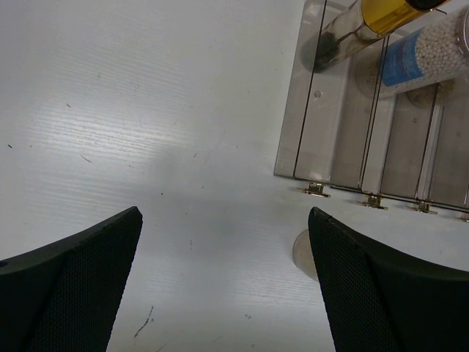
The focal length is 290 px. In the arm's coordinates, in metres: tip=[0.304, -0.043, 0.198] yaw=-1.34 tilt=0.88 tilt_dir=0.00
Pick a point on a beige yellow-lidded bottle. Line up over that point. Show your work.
Beige yellow-lidded bottle: at (370, 20)
Going straight down, the gripper lands at: (187, 188)
Offset right in the image: about 0.143 m
Offset up in the image: about 0.151 m
Image right, in the arm's axes = (cos(yaw), sin(yaw)) = (cos(-1.34), sin(-1.34)) = (0.229, -0.973)
Image up, in the arm's axes = (-sin(yaw), cos(yaw)) = (0.973, 0.229)
Move = offset right * image right + offset up * image up = 0.143 * (0.229, -0.973) + 0.151 * (0.973, 0.229) = (0.180, -0.105) m
Target = tip + move = (0.304, -0.043) + (0.180, -0.105) = (0.484, -0.148) m
Distance to move = sqrt(0.180^2 + (-0.105)^2) = 0.208 m
Lined up before the move (within 0.02 m)? 0.208 >= 0.02, so no
